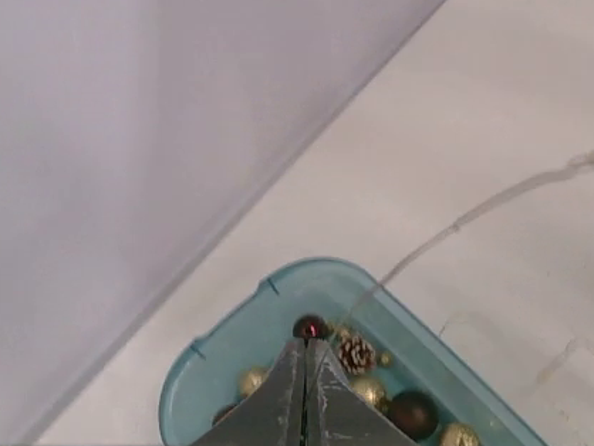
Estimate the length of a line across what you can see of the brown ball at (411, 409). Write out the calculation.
Real span: about 4.6 cm
Endpoints: (397, 395), (434, 432)
Span in pixels = sqrt((434 - 397)^2 + (432 - 395)^2) = 52 px
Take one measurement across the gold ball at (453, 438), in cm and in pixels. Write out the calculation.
Real span: about 3.4 cm
Endpoints: (439, 438), (478, 438)
Span in pixels = 478 - 439 = 39 px
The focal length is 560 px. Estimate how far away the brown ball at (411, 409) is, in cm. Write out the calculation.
Depth = focal length * real span / span in pixels = 560 * 4.6 / 52 = 49.5 cm
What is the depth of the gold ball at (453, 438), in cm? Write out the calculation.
Depth = focal length * real span / span in pixels = 560 * 3.4 / 39 = 48.8 cm
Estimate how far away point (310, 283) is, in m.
0.56
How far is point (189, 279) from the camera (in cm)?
69.1
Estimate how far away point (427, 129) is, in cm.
68.4
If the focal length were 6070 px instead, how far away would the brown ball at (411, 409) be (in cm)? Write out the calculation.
Depth = focal length * real span / span in pixels = 6070 * 4.6 / 52 = 537.0 cm
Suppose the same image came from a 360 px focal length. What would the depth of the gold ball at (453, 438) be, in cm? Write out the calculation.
Depth = focal length * real span / span in pixels = 360 * 3.4 / 39 = 31.4 cm
